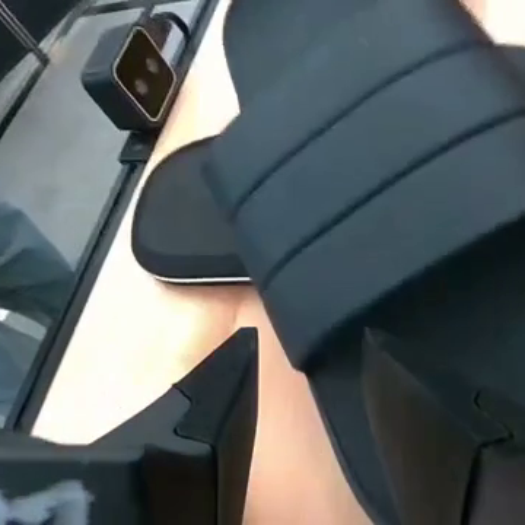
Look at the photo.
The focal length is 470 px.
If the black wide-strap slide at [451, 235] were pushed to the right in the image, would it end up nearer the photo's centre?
no

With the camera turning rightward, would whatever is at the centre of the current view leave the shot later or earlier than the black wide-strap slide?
earlier

